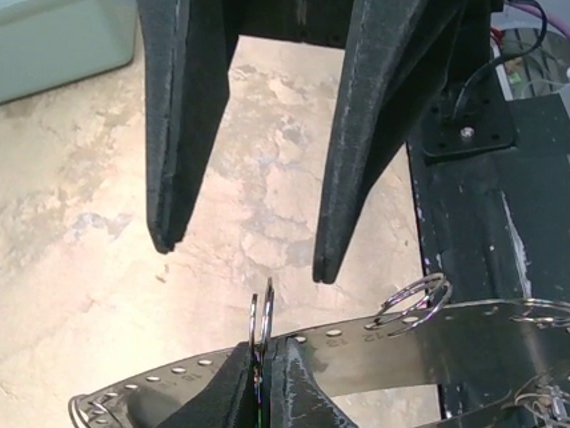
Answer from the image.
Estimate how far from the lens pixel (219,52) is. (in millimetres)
141 millimetres

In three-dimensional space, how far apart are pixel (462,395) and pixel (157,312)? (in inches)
8.8 inches

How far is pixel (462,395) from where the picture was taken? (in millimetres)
331 millimetres

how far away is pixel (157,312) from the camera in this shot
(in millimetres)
424 millimetres

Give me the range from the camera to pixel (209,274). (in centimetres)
43.4 centimetres

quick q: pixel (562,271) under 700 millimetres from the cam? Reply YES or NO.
YES

